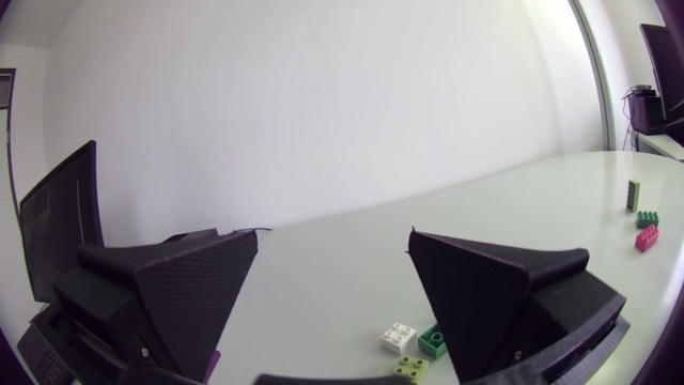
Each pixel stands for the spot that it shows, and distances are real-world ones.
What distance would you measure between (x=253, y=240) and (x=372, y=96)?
70.6 centimetres

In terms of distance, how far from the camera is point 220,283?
0.246 feet

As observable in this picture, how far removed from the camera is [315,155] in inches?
30.62

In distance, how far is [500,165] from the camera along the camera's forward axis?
0.746 meters

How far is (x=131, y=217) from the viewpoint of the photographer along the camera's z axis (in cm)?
87.2

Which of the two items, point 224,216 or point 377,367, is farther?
point 224,216

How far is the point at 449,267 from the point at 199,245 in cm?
8.3

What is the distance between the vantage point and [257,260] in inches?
23.11

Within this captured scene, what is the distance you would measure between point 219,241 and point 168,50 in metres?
1.043

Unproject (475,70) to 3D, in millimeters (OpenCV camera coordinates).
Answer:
(513, -368, 696)

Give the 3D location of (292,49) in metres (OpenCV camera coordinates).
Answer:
(-0.126, -0.408, 0.720)

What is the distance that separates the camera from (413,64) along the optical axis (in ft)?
2.328

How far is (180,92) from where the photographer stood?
760 mm

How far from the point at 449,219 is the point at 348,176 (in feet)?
1.164

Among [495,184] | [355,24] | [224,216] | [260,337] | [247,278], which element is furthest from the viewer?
[224,216]

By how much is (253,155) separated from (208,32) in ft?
1.683

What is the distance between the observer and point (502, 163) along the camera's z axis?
745mm

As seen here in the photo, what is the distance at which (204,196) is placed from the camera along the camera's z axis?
824 millimetres

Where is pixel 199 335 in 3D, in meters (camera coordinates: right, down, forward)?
(-0.044, 0.053, 0.059)

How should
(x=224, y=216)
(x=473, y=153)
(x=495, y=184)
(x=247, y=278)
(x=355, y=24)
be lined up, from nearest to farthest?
(x=247, y=278), (x=495, y=184), (x=355, y=24), (x=473, y=153), (x=224, y=216)

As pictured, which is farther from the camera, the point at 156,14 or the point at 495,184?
the point at 156,14

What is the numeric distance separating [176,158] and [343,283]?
78.0cm

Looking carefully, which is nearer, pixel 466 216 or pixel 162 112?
pixel 466 216
